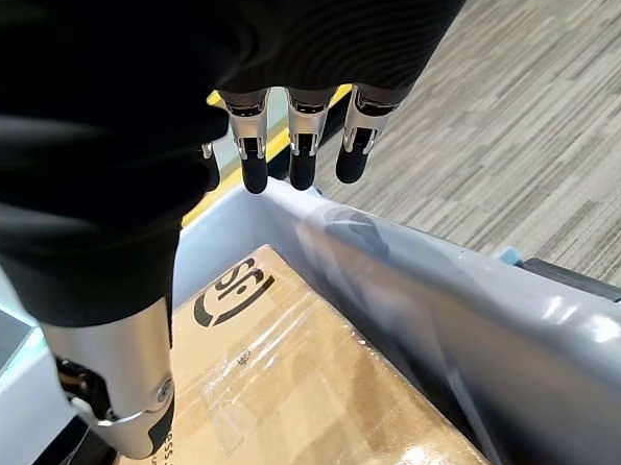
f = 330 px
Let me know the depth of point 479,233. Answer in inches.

about 26 in

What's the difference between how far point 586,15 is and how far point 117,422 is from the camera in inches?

about 38 in

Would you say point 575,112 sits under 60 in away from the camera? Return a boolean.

true

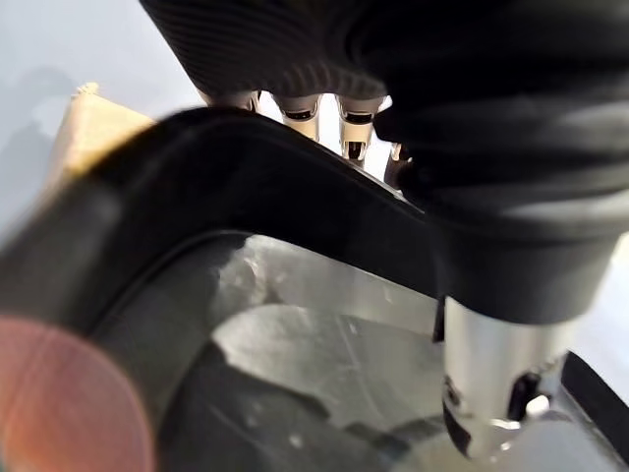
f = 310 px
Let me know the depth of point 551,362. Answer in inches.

about 3 in

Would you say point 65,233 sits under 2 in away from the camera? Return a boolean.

false

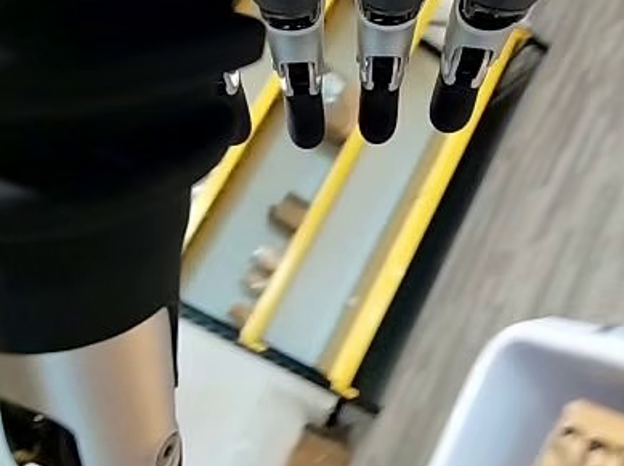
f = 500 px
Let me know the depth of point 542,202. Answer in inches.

about 46 in

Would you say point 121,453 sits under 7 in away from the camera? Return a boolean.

true

